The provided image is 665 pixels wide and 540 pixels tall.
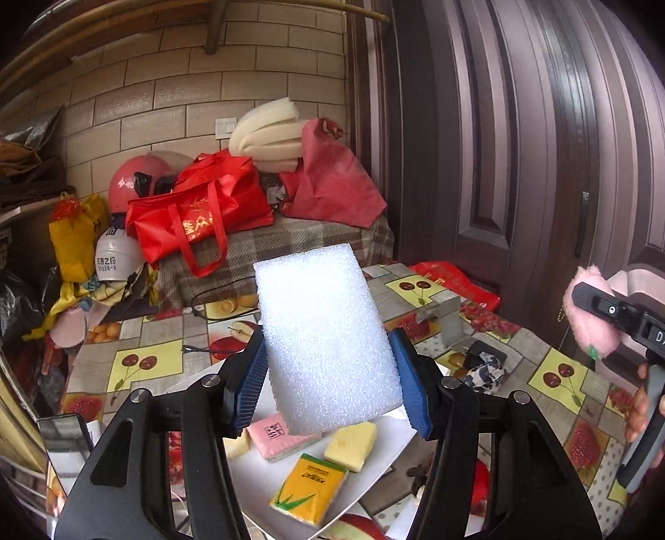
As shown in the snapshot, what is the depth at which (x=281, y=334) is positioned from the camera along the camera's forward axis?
10.4 cm

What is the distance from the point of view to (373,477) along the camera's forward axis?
206mm

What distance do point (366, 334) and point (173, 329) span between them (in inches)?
19.44

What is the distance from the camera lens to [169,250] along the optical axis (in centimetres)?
55.2

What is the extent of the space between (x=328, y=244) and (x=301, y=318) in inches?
25.19

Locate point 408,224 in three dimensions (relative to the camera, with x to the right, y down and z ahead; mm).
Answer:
(273, -165, 845)

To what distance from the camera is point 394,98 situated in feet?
2.30

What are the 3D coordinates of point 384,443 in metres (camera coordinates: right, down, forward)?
(0.065, 0.201, 0.248)

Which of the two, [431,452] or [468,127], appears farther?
[468,127]

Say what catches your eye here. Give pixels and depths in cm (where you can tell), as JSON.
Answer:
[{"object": "dark door", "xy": [540, 166]}, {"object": "cow-print cloth", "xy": [484, 374], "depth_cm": 28.9}, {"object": "yellow sponge", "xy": [351, 444], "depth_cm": 22.4}, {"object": "pink pack", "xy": [272, 434], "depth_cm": 23.3}, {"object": "white foam block", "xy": [324, 341], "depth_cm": 10.2}, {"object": "yellow tissue pack", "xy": [309, 488], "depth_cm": 17.5}]

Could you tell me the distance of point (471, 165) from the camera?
0.69 meters

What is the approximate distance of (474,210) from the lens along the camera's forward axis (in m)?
0.73

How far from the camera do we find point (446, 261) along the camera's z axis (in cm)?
88.5

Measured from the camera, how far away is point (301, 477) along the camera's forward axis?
7.39 inches

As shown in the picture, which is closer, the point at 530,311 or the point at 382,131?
the point at 530,311

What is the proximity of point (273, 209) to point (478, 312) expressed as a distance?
2.253 feet

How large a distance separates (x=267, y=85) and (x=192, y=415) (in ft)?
3.60

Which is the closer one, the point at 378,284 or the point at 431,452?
the point at 431,452
